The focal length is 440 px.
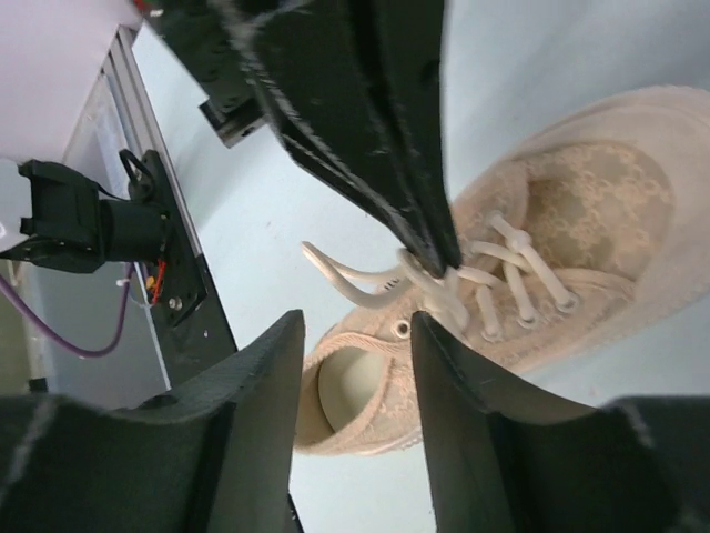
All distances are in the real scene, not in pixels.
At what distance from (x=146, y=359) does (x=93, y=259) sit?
152 mm

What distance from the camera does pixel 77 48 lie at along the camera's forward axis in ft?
1.895

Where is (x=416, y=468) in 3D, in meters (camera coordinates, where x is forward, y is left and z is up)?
(0.273, -0.036, -0.126)

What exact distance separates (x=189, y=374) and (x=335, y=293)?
21.2cm

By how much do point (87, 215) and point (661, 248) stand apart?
1.374ft

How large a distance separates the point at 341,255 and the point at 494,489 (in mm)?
258

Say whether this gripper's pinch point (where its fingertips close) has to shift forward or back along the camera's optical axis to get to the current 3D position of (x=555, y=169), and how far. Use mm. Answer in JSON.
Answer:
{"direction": "forward", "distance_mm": 28}

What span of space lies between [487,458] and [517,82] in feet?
0.739

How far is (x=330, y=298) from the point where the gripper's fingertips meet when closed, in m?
0.173

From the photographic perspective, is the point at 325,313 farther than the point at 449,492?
Yes

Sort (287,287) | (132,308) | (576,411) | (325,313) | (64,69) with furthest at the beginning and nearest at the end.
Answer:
1. (64,69)
2. (132,308)
3. (287,287)
4. (325,313)
5. (576,411)

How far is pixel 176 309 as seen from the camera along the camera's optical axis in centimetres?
44.0

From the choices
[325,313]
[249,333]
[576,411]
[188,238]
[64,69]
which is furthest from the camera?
[64,69]

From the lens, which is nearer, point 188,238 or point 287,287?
point 287,287

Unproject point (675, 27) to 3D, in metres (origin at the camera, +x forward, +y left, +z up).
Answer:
(0.191, -0.140, 0.107)

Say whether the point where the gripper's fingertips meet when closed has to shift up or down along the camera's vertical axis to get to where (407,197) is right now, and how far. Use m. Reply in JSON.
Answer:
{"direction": "up", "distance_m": 0.039}

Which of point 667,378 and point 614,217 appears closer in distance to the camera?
point 614,217

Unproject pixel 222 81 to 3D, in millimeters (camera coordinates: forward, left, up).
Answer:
(105, 33, 45)

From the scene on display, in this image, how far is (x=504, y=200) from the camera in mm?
189

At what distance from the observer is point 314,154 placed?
151mm

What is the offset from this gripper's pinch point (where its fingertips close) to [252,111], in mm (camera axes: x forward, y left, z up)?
(6, 37, 73)

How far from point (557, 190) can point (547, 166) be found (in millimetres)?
15

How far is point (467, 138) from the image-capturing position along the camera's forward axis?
253 millimetres

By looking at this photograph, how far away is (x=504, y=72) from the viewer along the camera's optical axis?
0.240 m

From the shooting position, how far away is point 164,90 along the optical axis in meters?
0.487

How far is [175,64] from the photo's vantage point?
474 mm

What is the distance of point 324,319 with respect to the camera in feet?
1.068
